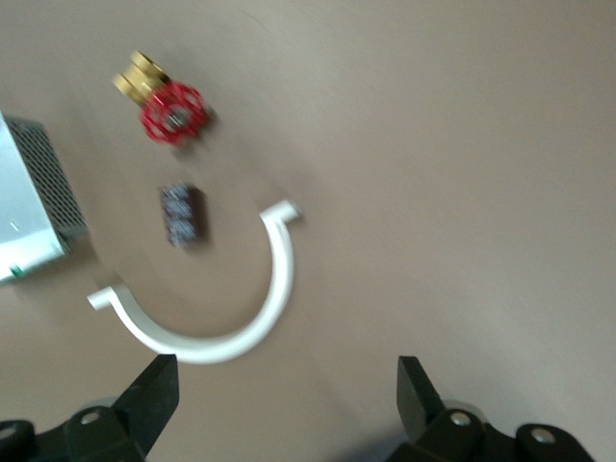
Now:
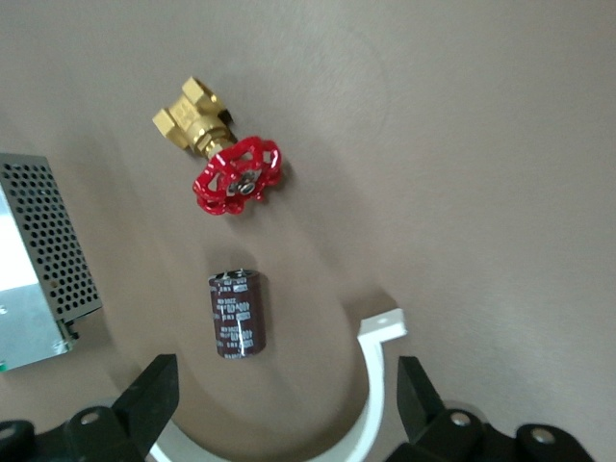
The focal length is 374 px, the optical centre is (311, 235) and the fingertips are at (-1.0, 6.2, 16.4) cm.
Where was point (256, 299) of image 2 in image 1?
[196, 205]
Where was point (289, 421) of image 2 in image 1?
[225, 300]
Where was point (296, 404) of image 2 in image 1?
[230, 287]
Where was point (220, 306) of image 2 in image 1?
[168, 207]
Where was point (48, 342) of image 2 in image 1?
[51, 248]
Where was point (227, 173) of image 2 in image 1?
[162, 109]
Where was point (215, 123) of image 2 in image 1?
[157, 82]
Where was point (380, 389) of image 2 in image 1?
[283, 258]
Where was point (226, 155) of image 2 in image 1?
[159, 95]
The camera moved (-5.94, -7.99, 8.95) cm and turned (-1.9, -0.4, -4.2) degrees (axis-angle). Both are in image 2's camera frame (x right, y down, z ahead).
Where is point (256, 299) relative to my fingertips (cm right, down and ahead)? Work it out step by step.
In image 1: (196, 205)
Lens distortion: small
Without the rotation = (196, 205) rotated by (1.9, 0.4, 4.2) degrees = (201, 184)
Parallax in y = 184 - 299 = -115 px
Pixels from centre = 184 - 235 = -51 px
Depth = (focal length * move down - pixels from centre * move ahead) / parallax = (374 * (-7.99) - (-51) * 8.95) / (-115) = (-2988.26 - (-456.45)) / (-115) = -2531.81 / (-115) = 22.0 cm
Right of the camera = (x - centre x) * depth / focal length = (256 - 311) * 22.0 / 374 = -3.2 cm
Down from the camera = (y - centre y) * depth / focal length = (299 - 235) * 22.0 / 374 = 3.8 cm
Offset = (right, down, depth) - fingertips = (-3.2, 3.8, 22.0) - (-1.0, 6.2, 16.4) = (-2.2, -2.4, 5.6) cm
Between the fingers? no
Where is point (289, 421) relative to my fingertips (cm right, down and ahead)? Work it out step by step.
In image 1: (225, 300)
Lens distortion: small
Without the rotation = (225, 300) rotated by (1.9, 0.4, 4.2) degrees = (224, 281)
Parallax in y = 281 - 421 = -140 px
Pixels from centre = 281 - 235 = 46 px
Depth = (focal length * move down - pixels from centre * move ahead) / parallax = (374 * (-7.99) - 46 * 8.95) / (-140) = (-2988.26 - 411.7) / (-140) = -3399.96 / (-140) = 24.3 cm
Right of the camera = (x - centre x) * depth / focal length = (289 - 311) * 24.3 / 374 = -1.4 cm
Down from the camera = (y - centre y) * depth / focal length = (421 - 235) * 24.3 / 374 = 12.1 cm
Offset = (right, down, depth) - fingertips = (-1.4, 12.1, 24.3) - (-1.0, 6.2, 16.4) = (-0.4, 5.9, 7.9) cm
Between the fingers? no
